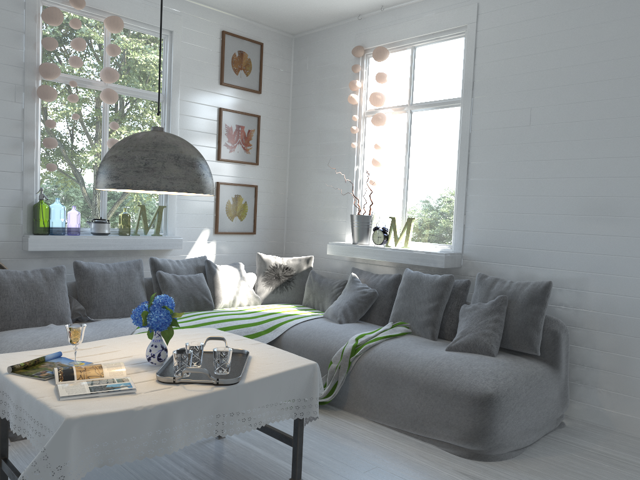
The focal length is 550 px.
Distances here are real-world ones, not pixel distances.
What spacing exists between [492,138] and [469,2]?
1293 mm

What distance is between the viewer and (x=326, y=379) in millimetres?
4290

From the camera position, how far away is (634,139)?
411cm

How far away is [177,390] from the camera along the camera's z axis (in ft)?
8.04

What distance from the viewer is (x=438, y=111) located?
540 centimetres

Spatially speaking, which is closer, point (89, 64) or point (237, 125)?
point (89, 64)

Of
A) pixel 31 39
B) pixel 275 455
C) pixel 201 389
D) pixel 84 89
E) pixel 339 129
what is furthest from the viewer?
pixel 339 129

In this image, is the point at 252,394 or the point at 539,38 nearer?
the point at 252,394

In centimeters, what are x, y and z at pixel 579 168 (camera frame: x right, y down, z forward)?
(206, -65, 439)

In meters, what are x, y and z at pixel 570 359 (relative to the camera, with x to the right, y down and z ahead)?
(2.01, 0.88, 4.46)

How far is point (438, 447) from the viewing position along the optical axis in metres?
3.70

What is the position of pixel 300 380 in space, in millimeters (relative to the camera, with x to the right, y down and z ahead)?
(-104, 691, 2928)

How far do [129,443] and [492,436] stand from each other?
2301 mm

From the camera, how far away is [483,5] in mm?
4966

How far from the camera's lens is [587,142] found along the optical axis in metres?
4.35

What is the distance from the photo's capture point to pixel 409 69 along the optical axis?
5642mm

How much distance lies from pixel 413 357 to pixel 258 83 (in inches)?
152

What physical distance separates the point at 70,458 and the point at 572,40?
177 inches

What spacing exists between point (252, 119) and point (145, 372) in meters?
4.27

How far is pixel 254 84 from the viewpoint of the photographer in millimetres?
6391

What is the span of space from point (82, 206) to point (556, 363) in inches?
171

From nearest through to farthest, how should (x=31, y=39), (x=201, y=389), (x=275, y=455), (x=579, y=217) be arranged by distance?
(x=201, y=389)
(x=275, y=455)
(x=579, y=217)
(x=31, y=39)

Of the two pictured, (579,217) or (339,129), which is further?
(339,129)
